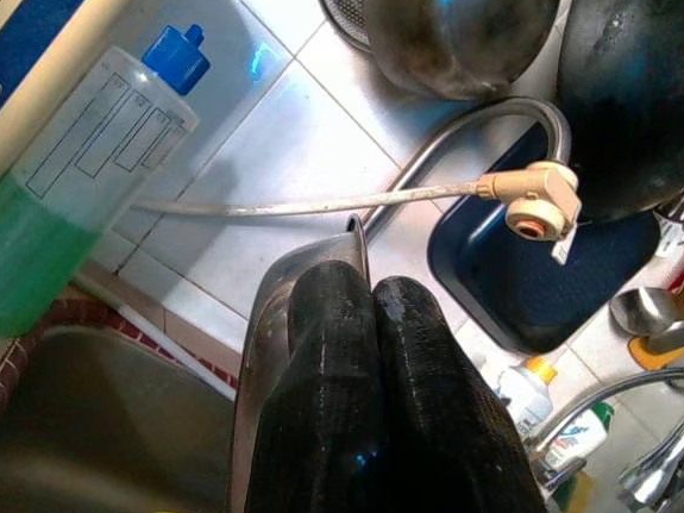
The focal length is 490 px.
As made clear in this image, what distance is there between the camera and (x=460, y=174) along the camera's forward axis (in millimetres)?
530

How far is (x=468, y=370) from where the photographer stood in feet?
0.225

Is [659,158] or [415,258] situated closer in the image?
[659,158]

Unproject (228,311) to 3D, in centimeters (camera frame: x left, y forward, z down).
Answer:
(11.8, 49.4, 5.8)

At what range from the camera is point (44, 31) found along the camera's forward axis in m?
0.226

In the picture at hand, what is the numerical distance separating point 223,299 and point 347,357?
1.451ft

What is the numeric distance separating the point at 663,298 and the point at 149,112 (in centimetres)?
64.7

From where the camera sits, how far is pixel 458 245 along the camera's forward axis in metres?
0.524

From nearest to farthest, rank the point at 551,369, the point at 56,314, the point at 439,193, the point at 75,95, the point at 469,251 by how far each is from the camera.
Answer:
the point at 75,95 → the point at 56,314 → the point at 439,193 → the point at 469,251 → the point at 551,369

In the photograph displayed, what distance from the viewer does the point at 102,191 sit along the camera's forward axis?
0.253m

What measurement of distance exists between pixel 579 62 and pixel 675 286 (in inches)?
16.91

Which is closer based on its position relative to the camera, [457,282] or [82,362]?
[82,362]

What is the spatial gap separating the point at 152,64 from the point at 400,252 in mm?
355

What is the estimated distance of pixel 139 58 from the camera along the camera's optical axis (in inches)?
10.16

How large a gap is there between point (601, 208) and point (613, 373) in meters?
0.327

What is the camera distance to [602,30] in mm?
387

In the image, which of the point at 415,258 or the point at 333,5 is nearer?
the point at 333,5

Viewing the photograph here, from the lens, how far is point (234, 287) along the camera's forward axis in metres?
0.489

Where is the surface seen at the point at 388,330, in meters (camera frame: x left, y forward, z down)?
(-0.007, 0.076, 0.012)

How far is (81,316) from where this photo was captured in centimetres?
34.8

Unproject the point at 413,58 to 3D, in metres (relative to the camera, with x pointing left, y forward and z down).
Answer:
(-0.057, 0.384, -0.157)

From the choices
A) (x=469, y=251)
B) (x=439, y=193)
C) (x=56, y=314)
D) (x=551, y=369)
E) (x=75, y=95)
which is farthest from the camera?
(x=551, y=369)

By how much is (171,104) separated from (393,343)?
23.0 centimetres
